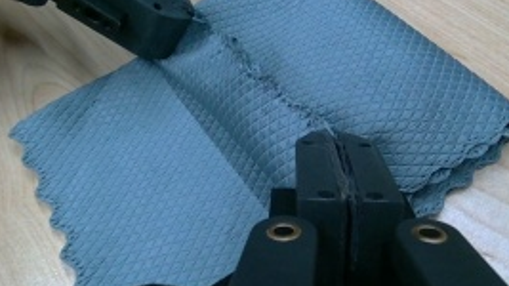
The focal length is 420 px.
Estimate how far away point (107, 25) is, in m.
0.141
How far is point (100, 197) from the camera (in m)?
0.123
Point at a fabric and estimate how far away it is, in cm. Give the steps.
Position in the image: (161, 149)
Edges: (77, 270), (420, 36)
Apparent size = sqrt((420 - 77)^2 + (270 - 36)^2) = 415 px
Physical size: about 11.9 cm
Depth = focal length * physical size / apparent size = 420 * 11.9 / 415 = 12.0 cm
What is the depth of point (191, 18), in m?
0.142
